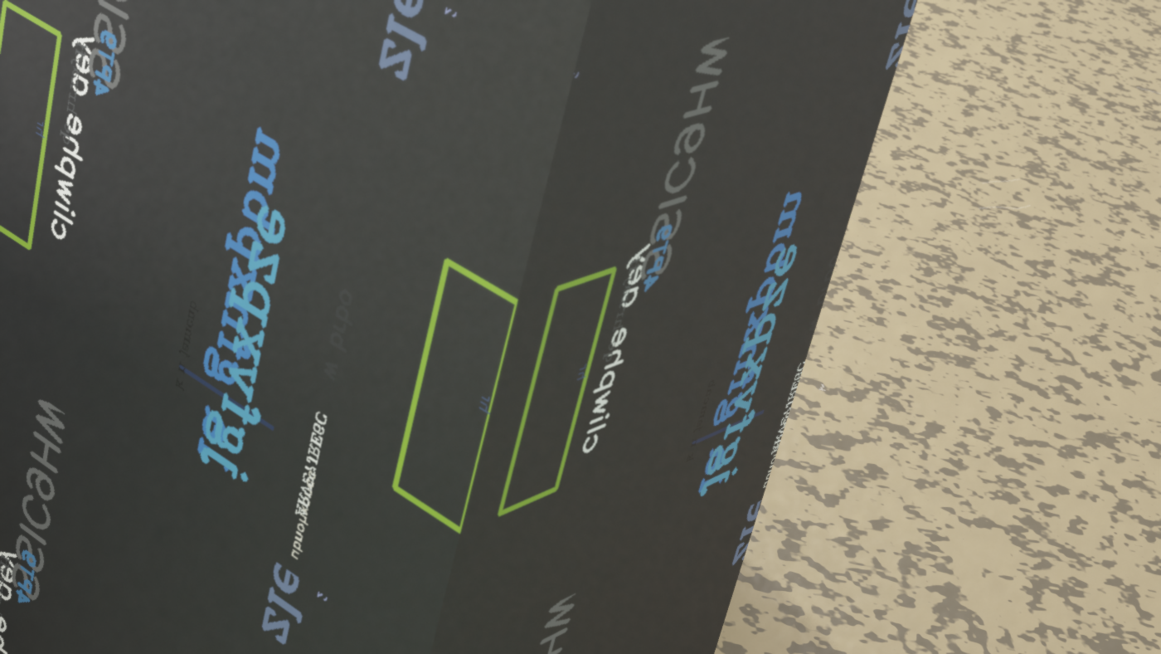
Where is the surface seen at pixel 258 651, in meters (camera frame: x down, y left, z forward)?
(0.035, 0.035, 0.259)

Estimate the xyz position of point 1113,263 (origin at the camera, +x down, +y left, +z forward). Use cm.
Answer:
(-1.7, -14.0, 62.7)

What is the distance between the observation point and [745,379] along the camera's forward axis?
27.1 cm

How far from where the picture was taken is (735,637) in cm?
42.6

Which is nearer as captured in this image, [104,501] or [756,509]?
[104,501]

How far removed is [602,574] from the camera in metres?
0.265

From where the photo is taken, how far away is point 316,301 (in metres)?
0.241

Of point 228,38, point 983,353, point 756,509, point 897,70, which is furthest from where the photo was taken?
point 897,70

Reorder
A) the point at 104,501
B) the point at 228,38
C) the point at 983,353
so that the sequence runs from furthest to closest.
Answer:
the point at 983,353 → the point at 104,501 → the point at 228,38

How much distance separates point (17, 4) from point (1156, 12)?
652 millimetres

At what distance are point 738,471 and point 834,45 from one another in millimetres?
56

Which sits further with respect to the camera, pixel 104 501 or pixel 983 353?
pixel 983 353

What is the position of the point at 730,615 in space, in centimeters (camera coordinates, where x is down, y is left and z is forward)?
(5.2, -2.7, 43.2)

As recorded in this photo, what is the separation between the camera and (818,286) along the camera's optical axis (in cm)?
27.5

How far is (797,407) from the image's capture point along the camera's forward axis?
51.2 centimetres

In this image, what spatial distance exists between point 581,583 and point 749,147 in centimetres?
5.2

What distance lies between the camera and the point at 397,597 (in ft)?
0.799

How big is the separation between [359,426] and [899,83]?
0.496 meters

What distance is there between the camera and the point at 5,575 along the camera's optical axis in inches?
11.19

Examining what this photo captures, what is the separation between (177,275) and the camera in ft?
0.831

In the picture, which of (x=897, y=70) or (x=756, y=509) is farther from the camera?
(x=897, y=70)

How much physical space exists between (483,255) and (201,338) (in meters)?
0.042
